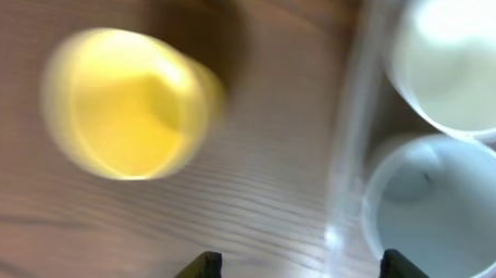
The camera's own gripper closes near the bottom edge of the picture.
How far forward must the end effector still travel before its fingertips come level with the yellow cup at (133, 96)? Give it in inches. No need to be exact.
Approximately 6 inches.

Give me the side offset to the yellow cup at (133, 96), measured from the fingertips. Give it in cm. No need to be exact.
Should be 11 centimeters to the left.

